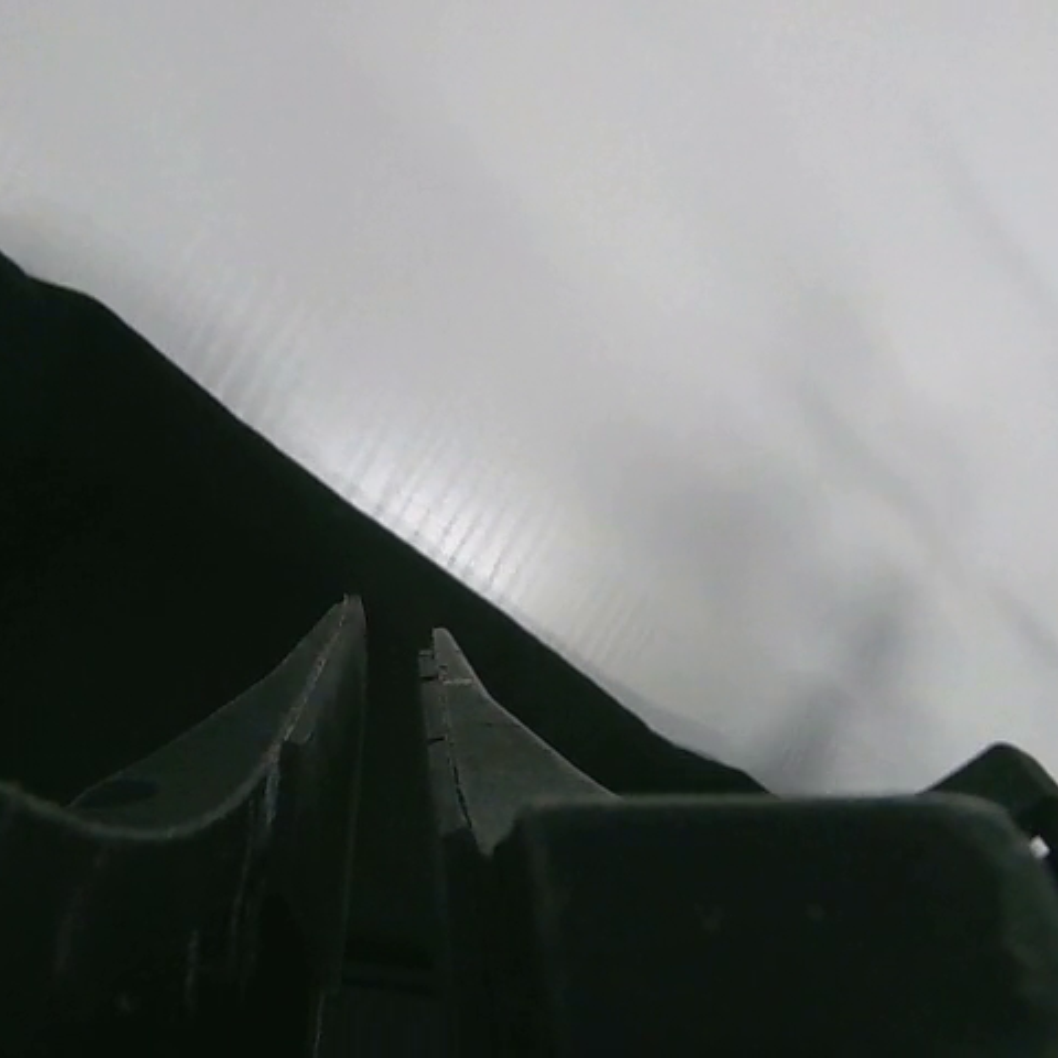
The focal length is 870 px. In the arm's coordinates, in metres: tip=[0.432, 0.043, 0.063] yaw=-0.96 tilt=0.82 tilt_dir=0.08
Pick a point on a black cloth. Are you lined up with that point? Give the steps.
Black cloth: pixel (3, 552)
Going straight down, the gripper lands at: (312, 604)
Gap right in the picture ≈ -0.056 m
Gap up in the picture ≈ 0.016 m
Picture right, in the arm's axes = (cos(yaw), sin(yaw)) = (cos(-0.96), sin(-0.96)) = (0.574, -0.819)
Picture up, in the arm's axes = (-sin(yaw), cos(yaw)) = (0.819, 0.574)
Move = gap right · picture right + gap up · picture up = -0.056 · (0.574, -0.819) + 0.016 · (0.819, 0.574) = (-0.019, 0.055) m
Target = tip + move = (0.432, 0.043) + (-0.019, 0.055) = (0.413, 0.098) m
Length of the move = √((-0.019)² + 0.055²) = 0.058 m
Lined up (within 0.02 m)? 0.058 ≥ 0.02, so no
